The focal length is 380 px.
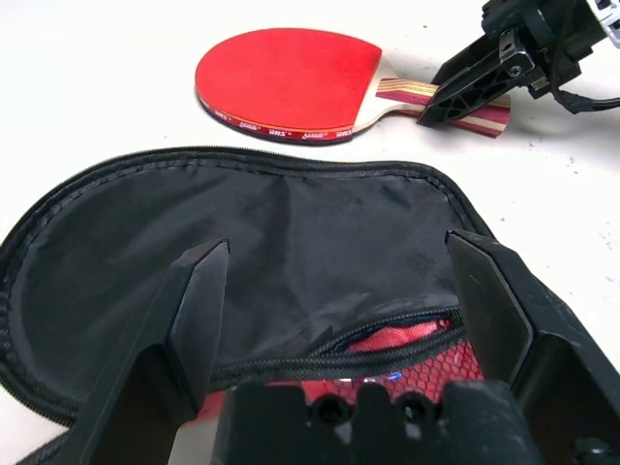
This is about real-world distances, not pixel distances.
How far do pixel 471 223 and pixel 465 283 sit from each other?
147 mm

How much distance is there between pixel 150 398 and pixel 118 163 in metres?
0.215

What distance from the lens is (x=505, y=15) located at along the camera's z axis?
26.5 cm

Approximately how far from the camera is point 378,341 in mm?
191

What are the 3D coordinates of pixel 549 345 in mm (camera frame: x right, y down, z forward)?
(48, 22, 76)

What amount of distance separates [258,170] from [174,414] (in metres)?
0.194

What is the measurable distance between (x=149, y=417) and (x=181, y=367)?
1.1 cm

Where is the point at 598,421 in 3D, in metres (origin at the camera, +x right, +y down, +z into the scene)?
(0.050, 0.032, 0.065)

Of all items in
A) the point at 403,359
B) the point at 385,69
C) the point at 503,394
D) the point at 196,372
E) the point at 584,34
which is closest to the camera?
the point at 503,394

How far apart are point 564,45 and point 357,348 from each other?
248 millimetres

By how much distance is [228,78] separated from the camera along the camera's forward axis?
13.06 inches

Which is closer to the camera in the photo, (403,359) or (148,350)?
(148,350)

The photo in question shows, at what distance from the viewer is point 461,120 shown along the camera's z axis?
31.3cm

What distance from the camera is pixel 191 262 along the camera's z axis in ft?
0.345

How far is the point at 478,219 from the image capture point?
0.242m

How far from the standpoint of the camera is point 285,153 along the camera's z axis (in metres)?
0.289

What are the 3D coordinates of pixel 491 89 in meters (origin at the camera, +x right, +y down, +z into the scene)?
(0.136, -0.109, 0.283)

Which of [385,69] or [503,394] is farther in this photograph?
[385,69]

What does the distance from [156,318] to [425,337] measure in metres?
0.142

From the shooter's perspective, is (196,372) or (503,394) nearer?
(503,394)

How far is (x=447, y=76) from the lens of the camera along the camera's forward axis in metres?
0.324

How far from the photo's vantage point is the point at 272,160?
0.265m

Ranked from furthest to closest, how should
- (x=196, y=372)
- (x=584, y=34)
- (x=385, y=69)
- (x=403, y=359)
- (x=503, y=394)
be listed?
(x=385, y=69) > (x=584, y=34) > (x=403, y=359) > (x=196, y=372) > (x=503, y=394)
